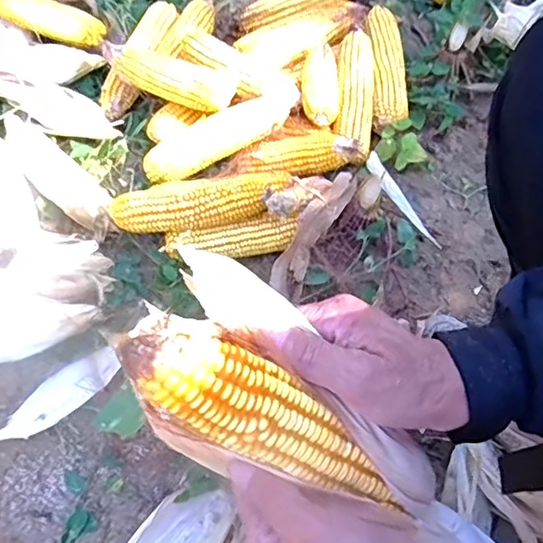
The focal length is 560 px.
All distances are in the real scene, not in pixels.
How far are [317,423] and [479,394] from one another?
8.6cm

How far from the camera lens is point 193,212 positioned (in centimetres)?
67.5

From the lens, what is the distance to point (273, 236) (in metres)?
0.697

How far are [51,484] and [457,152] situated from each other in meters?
0.660

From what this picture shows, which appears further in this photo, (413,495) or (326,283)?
(326,283)

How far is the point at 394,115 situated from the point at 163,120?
316 millimetres

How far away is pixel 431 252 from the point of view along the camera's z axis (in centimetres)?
70.7

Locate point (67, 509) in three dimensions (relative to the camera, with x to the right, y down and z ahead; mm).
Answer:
(-223, 261, 628)

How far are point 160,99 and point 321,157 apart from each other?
24.9 cm

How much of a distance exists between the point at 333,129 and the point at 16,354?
0.486 metres

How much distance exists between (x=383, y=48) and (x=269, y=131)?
21.5 cm

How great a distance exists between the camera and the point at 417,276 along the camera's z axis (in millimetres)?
703

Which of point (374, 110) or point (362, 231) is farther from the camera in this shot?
point (374, 110)

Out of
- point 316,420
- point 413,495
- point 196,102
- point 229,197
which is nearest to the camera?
point 316,420

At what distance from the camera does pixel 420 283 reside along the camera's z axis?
2.299 ft

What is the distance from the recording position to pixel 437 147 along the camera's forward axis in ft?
2.519

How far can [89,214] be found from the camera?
74.2 centimetres

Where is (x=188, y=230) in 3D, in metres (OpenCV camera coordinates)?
(-0.100, -0.050, 0.691)

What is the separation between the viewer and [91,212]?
2.431ft

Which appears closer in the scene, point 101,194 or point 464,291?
point 464,291

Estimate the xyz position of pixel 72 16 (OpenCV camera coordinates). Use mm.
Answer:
(-294, -379, 860)

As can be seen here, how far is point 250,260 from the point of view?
28.22 inches

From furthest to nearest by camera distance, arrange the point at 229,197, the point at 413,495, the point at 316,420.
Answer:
the point at 229,197, the point at 413,495, the point at 316,420
